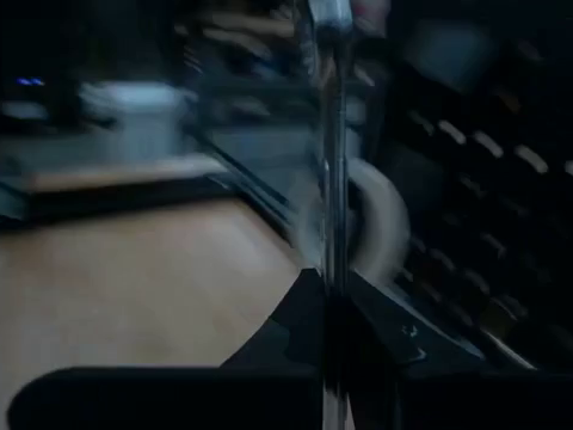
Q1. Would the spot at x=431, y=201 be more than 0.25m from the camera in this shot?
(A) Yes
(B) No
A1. A

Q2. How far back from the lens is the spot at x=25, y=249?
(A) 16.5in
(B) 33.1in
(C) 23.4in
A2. A

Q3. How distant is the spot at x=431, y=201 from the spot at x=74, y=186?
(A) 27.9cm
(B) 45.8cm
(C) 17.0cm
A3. B

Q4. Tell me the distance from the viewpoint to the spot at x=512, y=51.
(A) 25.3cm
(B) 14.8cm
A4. A

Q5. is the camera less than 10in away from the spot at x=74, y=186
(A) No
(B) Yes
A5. A

